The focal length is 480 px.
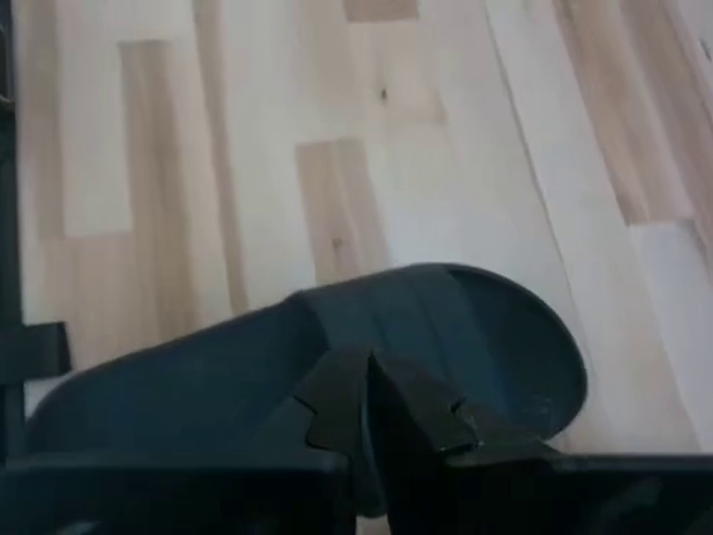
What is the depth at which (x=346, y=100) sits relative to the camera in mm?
275

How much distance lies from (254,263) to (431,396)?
0.179 m

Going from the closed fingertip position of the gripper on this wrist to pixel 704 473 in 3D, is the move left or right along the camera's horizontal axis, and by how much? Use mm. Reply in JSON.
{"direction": "right", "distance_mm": 24}

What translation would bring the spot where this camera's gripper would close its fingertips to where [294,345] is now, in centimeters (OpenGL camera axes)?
(-2.7, -1.3, -9.1)

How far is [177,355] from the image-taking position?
0.646 feet

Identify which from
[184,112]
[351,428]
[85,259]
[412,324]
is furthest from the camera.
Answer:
[184,112]

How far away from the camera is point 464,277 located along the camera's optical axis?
22.8cm

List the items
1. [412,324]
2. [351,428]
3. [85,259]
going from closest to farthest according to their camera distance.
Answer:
[351,428]
[412,324]
[85,259]

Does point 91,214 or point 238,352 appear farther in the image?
point 91,214

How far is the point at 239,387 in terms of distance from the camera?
0.198 m

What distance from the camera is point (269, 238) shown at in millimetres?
247

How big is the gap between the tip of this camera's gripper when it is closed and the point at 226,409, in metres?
0.110

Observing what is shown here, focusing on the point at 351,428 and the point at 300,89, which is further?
the point at 300,89

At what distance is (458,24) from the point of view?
0.990 ft

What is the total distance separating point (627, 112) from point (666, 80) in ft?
0.125

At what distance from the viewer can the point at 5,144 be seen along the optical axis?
0.231m

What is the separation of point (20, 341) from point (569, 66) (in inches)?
13.34

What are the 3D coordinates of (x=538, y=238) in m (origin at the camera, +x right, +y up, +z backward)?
(0.099, 0.016, -0.274)

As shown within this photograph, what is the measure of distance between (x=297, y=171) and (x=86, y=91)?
4.82 inches

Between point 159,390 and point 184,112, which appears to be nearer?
point 159,390

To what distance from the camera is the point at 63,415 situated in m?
0.183

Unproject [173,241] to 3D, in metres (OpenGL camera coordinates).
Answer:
(-0.093, 0.013, -0.237)

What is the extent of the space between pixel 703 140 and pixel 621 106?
2.11 inches

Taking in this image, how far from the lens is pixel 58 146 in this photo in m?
0.239

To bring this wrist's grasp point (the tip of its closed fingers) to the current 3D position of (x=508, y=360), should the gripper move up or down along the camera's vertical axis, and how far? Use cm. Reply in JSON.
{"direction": "down", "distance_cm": 2.3}

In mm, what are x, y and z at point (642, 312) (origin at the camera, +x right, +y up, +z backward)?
(153, -25, -273)
